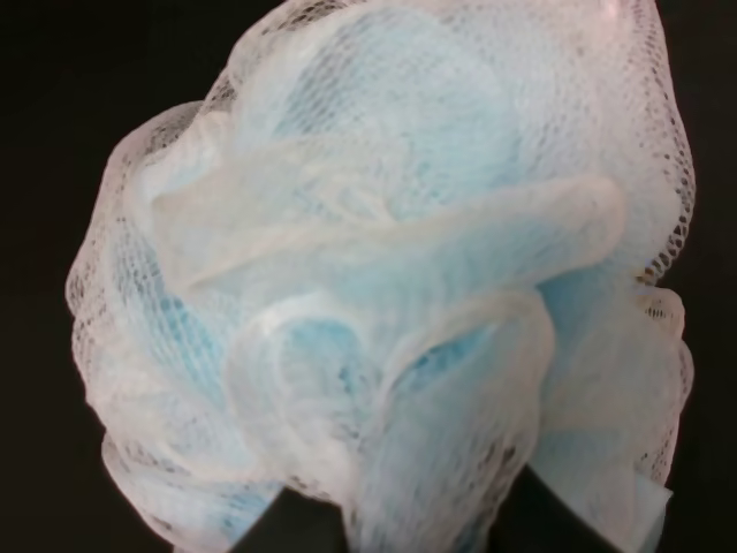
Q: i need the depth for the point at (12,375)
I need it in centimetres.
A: approximately 29.2 centimetres
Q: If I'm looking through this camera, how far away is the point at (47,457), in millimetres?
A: approximately 292 millimetres
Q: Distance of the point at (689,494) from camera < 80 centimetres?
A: yes
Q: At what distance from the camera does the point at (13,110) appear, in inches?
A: approximately 12.0 inches
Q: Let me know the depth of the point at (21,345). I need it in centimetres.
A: approximately 29.5 centimetres
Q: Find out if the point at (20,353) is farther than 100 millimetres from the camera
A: yes
